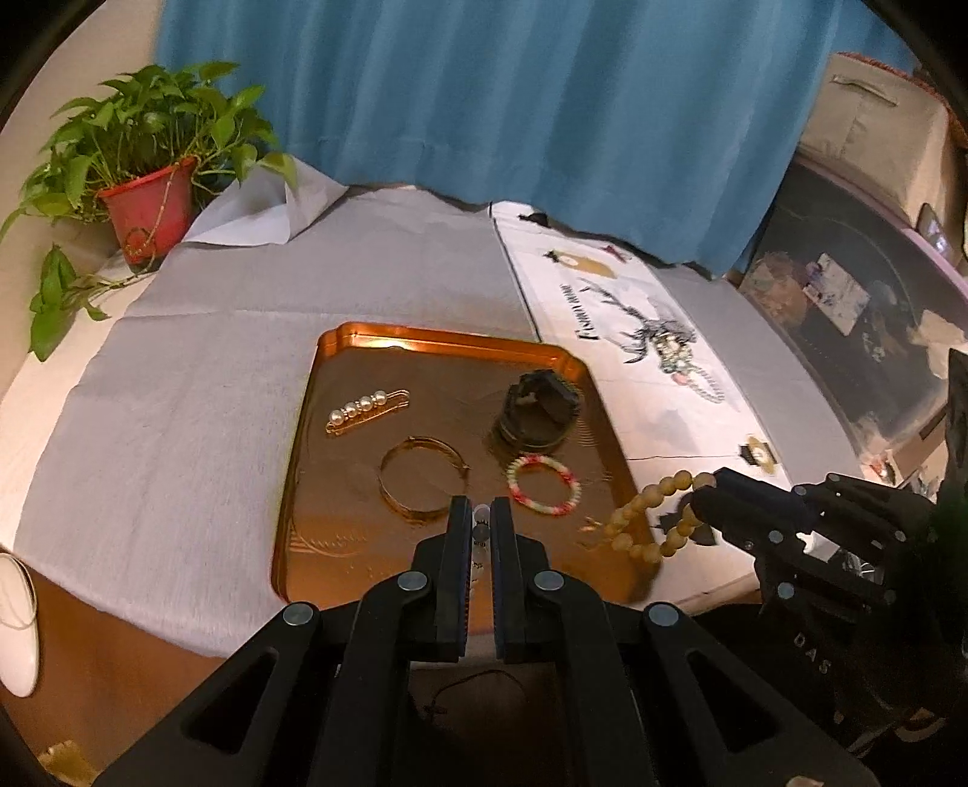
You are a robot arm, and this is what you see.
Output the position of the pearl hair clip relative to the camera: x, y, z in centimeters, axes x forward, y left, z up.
(27.6, 8.9, 0.1)
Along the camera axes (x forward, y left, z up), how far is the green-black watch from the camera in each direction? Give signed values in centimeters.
(30.3, -4.5, -0.1)
